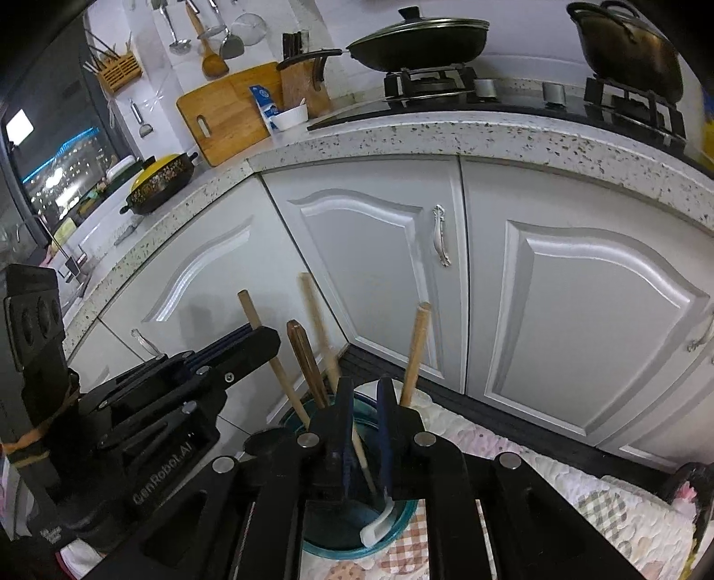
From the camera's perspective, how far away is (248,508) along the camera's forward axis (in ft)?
0.202

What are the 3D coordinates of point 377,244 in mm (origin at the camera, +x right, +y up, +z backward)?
(33, 134, -499)

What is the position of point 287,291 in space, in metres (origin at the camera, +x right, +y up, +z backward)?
(-0.197, 0.070, -0.727)

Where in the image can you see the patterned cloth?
(604, 511)

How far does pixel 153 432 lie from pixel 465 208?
0.387m

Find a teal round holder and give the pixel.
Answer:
[353,528]

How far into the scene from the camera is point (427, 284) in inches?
19.57

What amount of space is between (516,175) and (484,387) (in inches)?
21.40

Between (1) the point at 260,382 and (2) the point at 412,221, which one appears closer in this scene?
(2) the point at 412,221

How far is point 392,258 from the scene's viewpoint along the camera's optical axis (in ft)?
1.662

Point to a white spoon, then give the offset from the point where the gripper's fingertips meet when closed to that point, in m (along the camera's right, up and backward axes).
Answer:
[379,526], offset (0.011, -0.092, -0.004)

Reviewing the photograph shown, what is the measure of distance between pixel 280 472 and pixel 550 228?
35.7 cm

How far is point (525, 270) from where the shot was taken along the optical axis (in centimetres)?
33.5

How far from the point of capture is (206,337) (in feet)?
1.887

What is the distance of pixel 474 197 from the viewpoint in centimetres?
30.8

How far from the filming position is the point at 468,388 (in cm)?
70.3

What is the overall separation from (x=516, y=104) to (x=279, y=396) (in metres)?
0.914

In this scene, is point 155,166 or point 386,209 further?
point 155,166

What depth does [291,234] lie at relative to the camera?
666 mm

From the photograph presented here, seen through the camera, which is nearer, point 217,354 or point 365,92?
point 217,354
